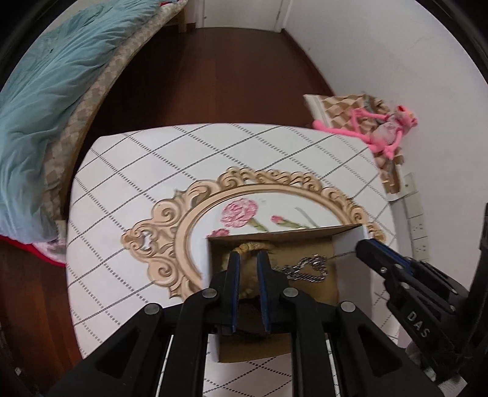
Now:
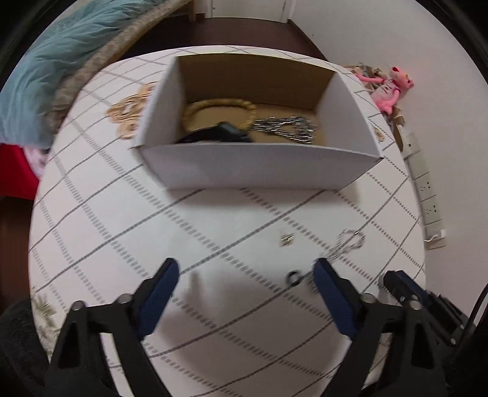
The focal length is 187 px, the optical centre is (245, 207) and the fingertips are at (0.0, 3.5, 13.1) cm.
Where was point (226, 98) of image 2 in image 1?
[251, 244]
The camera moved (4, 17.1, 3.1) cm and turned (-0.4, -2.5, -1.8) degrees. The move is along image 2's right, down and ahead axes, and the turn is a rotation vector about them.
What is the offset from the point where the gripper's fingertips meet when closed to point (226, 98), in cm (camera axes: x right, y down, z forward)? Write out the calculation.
In image 1: (251, 244)
Lens distortion: too large to triangulate
Depth: about 19.1 cm
Right of the camera: about -2.2 cm
Down from the camera: about -12.6 cm
From the fingertips = (right, down, depth) - fingertips = (-2.2, -12.6, 19.1) - (0.0, 3.5, 13.1) = (-2.2, -16.1, 6.0) cm
Would the fingertips close on that exact spot? no
